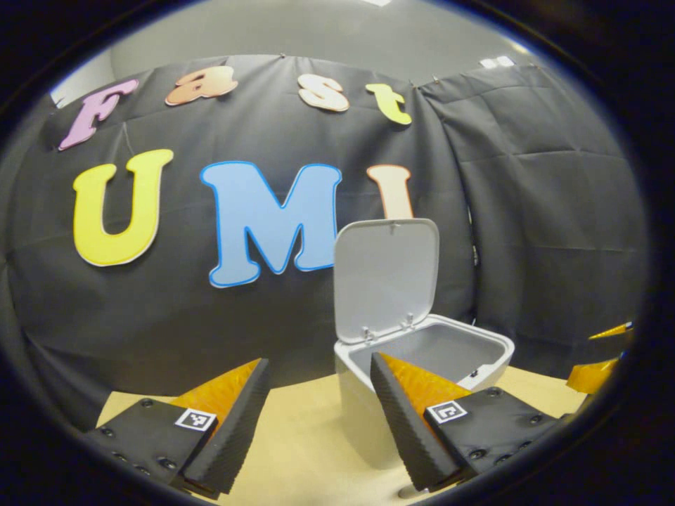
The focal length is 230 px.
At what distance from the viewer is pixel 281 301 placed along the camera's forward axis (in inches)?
20.22

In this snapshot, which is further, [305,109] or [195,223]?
[305,109]

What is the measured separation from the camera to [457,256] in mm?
708

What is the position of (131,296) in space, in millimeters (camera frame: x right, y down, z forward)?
(-467, 111, 343)

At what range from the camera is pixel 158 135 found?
0.368 meters

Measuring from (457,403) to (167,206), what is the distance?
582mm

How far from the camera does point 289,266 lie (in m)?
0.527

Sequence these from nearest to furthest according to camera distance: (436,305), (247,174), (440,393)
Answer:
(440,393) < (247,174) < (436,305)

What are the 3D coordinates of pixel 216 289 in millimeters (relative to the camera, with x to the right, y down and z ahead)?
(-270, 91, 444)

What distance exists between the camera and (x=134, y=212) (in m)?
0.352

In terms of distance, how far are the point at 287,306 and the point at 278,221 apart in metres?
0.235

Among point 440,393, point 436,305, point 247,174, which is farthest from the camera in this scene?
point 436,305

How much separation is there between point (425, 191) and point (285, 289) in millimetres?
613

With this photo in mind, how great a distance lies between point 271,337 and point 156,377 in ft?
1.158

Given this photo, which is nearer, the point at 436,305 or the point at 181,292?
the point at 181,292

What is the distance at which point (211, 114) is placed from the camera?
0.435 metres

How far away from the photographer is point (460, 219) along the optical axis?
2.355 ft

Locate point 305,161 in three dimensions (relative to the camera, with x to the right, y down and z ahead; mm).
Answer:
(-80, -282, 556)

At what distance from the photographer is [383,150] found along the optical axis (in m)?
0.682

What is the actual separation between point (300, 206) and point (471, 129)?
0.881 metres

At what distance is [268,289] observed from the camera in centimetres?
50.0

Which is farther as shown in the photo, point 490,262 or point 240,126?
point 490,262

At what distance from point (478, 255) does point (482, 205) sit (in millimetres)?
218
